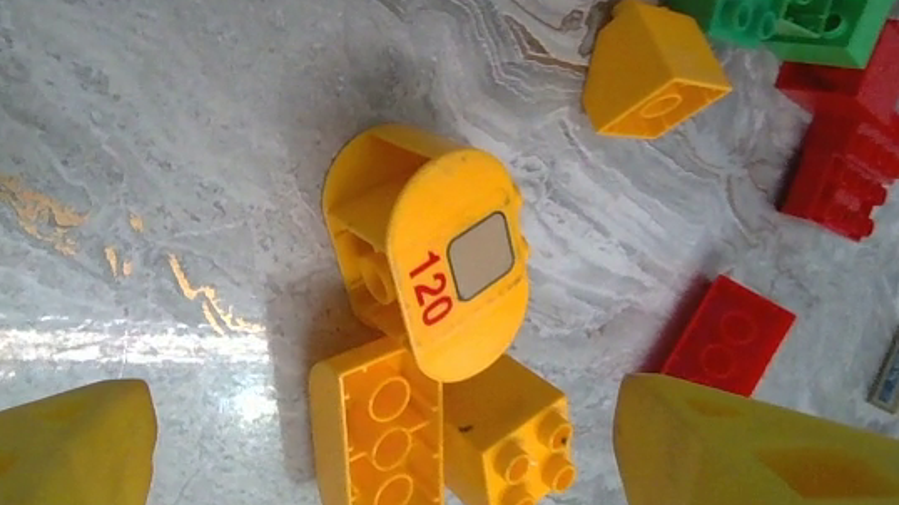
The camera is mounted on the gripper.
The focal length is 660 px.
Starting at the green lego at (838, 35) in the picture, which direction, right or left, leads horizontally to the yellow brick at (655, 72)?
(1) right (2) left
2
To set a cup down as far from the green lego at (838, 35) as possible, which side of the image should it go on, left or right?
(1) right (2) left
2
